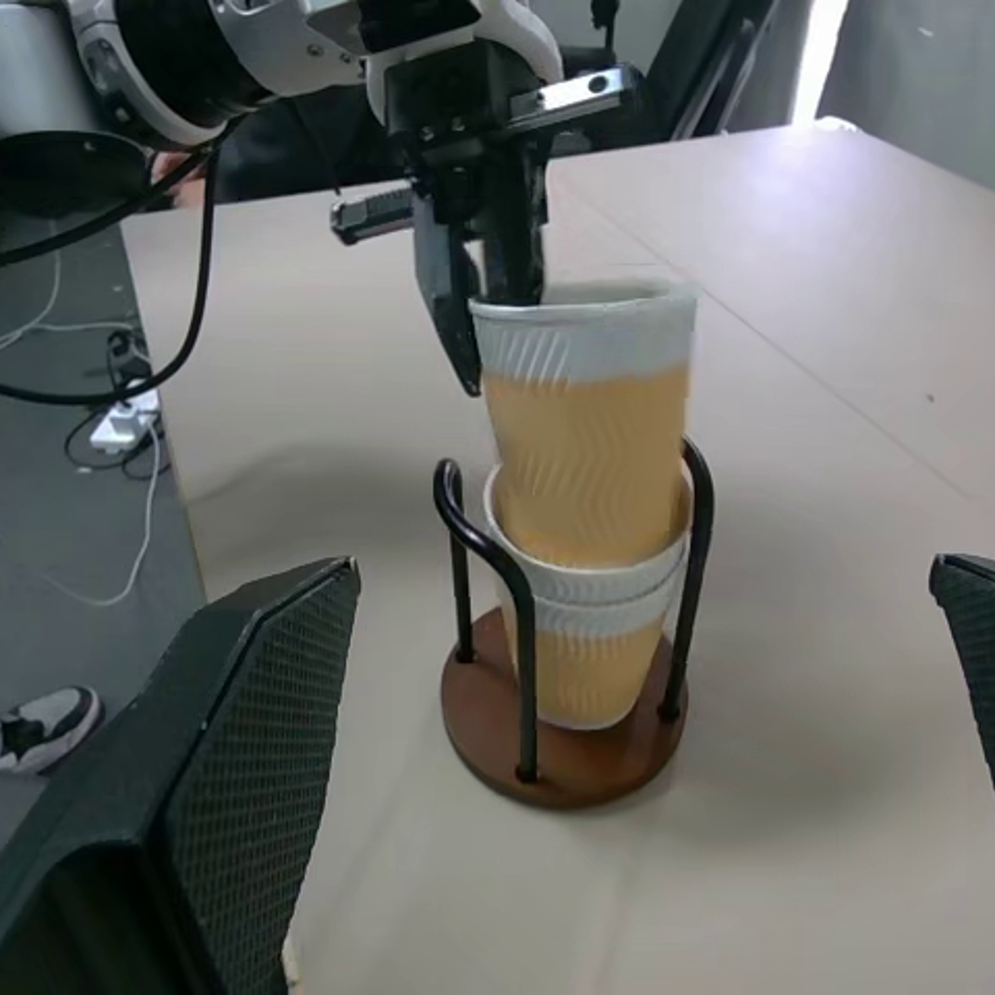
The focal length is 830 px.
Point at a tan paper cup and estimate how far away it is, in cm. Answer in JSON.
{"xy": [585, 372], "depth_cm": 21.9}
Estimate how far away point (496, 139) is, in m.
0.259
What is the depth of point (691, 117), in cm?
117.3
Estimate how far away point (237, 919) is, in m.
0.066
